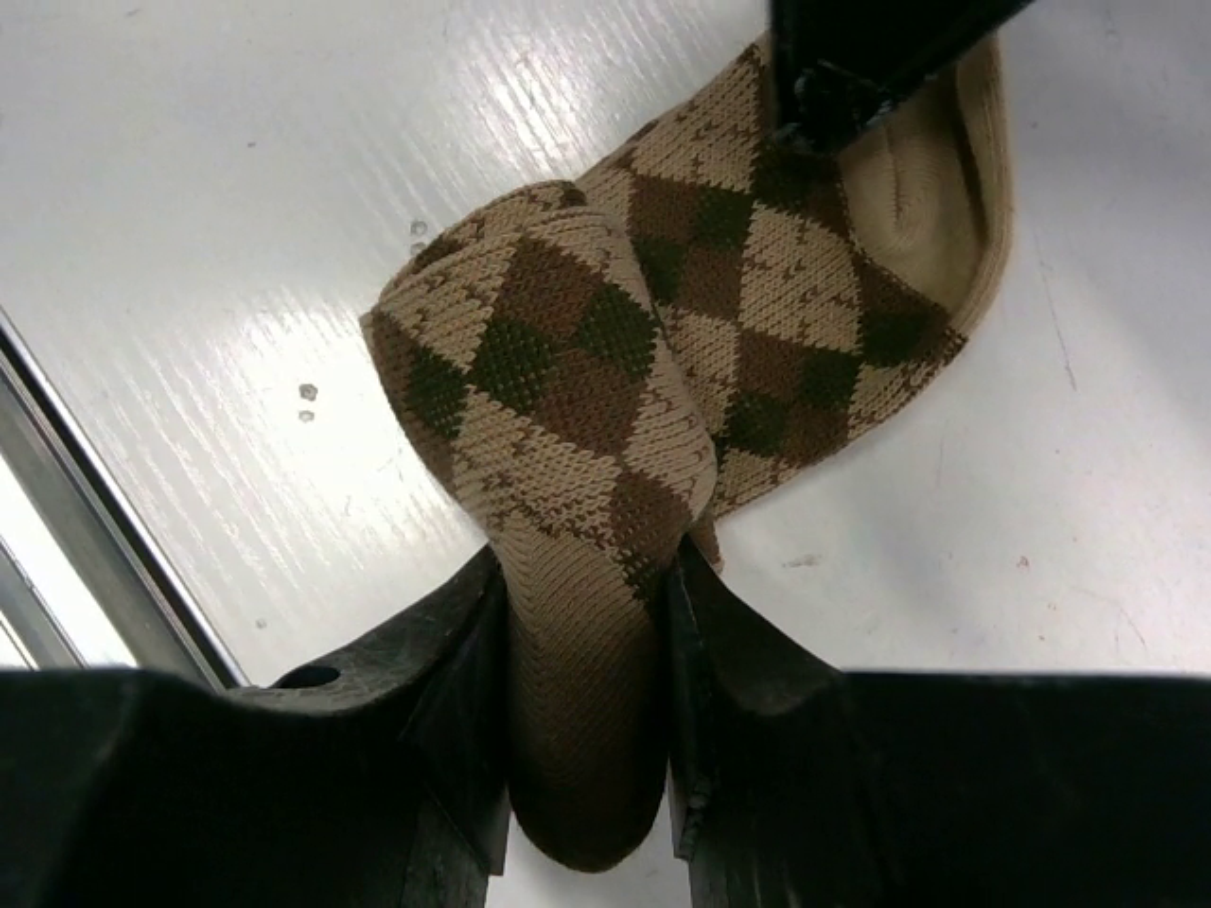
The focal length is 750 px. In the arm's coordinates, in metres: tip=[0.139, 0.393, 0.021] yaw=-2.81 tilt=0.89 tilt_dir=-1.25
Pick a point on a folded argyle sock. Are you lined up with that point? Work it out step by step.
Folded argyle sock: at (627, 379)
Where the gripper would land, going straight down: (594, 542)
Error right in the picture: about 0.007 m
Error up in the picture: about 0.028 m
Picture right, in the arm's axes = (cos(yaw), sin(yaw)) = (cos(-2.81), sin(-2.81)) = (-0.946, -0.326)
Picture up, in the arm's axes = (-sin(yaw), cos(yaw)) = (0.326, -0.946)
Move = error right * picture right + error up * picture up = 0.007 * (-0.946, -0.326) + 0.028 * (0.326, -0.946) = (0.003, -0.029) m
Target = tip + move = (0.139, 0.393) + (0.003, -0.029) = (0.142, 0.364) m
Distance to move = sqrt(0.003^2 + (-0.029)^2) = 0.029 m
Lined up (within 0.02 m)? 0.029 >= 0.02, so no
